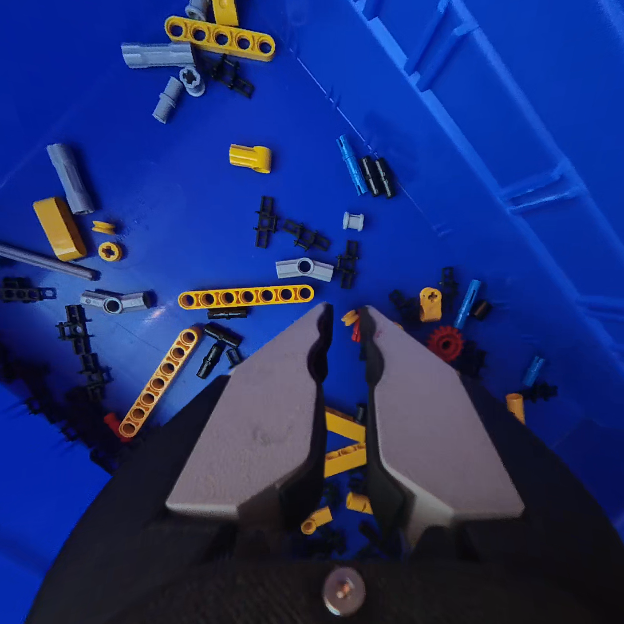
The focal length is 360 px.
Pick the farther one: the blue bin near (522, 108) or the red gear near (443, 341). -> The red gear
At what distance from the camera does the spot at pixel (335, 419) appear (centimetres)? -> ~16.0 centimetres
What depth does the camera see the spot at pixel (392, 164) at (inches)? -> ~6.0 inches
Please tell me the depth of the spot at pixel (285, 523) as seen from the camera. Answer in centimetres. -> ~7.1 centimetres
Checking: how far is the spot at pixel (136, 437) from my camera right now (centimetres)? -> ~16.4 centimetres
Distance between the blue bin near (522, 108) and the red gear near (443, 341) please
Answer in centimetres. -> ~10.1 centimetres
